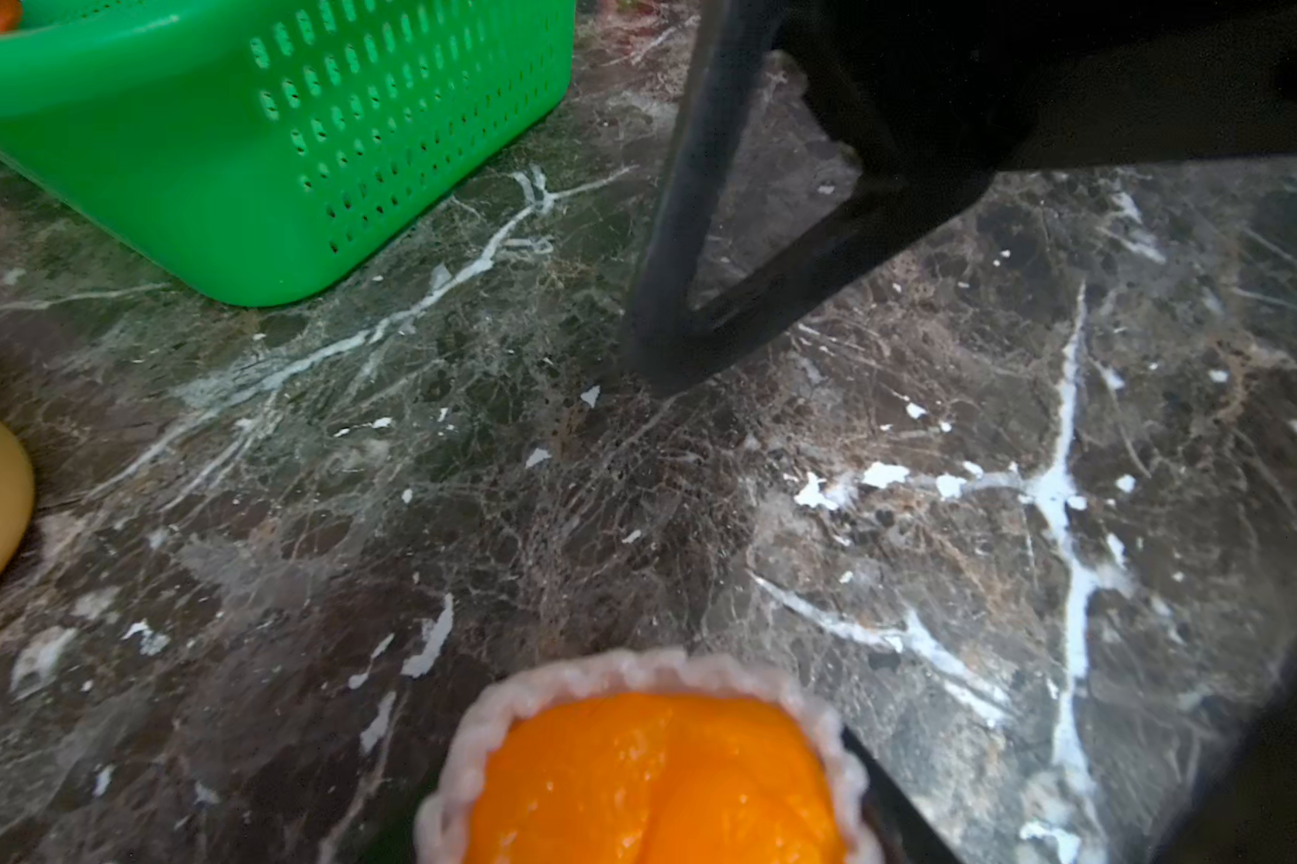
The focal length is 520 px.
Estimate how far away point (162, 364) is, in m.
0.186
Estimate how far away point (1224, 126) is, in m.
0.068
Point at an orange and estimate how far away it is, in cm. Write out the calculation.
Position in the image: (656, 816)
Edges: (472, 812), (831, 812)
Apparent size = 831 - 472 = 359 px
Actual size: about 4.4 cm
Distance = focal length * actual size / apparent size = 520 * 4.4 / 359 = 6.4 cm
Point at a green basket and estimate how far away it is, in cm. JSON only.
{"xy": [253, 133], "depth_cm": 14.2}
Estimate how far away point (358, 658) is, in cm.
13.9
